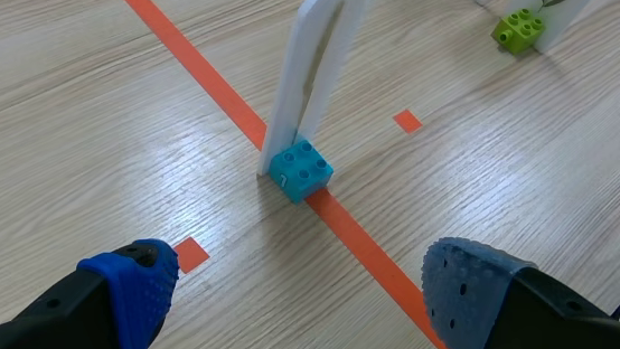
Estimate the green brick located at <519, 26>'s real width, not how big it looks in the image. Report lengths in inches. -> 1.7 in
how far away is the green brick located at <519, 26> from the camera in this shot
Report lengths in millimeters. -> Depth: 405 mm.
